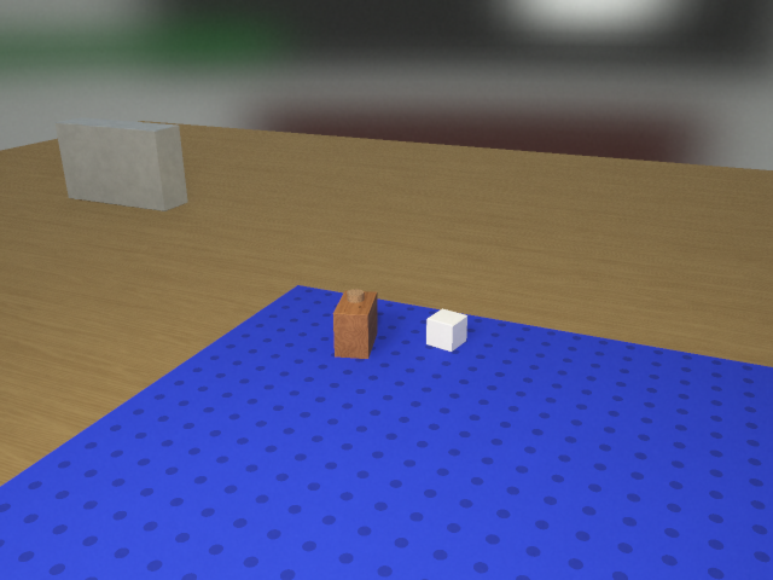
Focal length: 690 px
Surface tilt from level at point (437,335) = 90 degrees
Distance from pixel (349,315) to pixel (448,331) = 13cm
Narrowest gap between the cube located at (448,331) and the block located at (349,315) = 7cm
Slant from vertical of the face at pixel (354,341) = 0 degrees
